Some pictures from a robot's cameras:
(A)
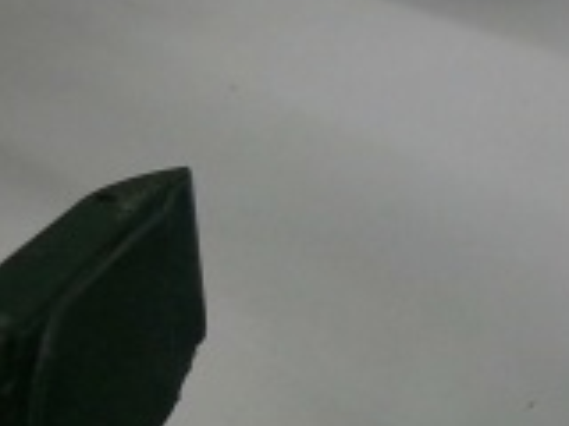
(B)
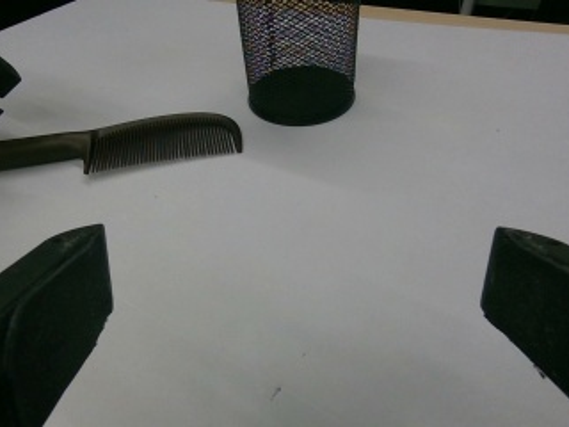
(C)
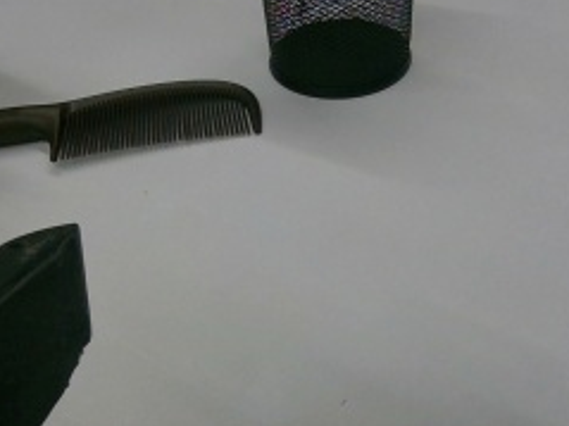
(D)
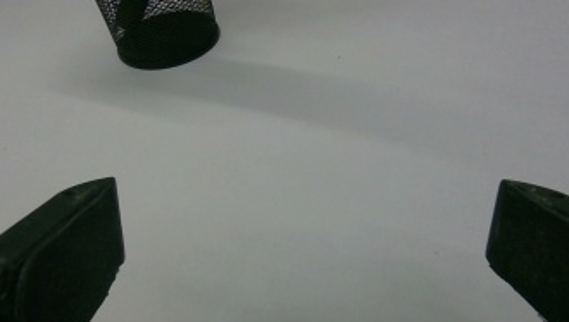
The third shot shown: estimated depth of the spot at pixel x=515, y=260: 194 millimeters
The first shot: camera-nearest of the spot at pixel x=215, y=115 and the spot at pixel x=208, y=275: the spot at pixel x=208, y=275
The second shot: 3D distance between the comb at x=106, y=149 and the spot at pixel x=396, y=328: 215 millimeters
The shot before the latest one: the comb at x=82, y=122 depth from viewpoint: 270 millimeters
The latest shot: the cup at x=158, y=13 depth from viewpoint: 249 millimeters
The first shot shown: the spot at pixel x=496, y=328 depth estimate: 167 millimeters
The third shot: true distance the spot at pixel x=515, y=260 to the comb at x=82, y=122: 217 millimeters
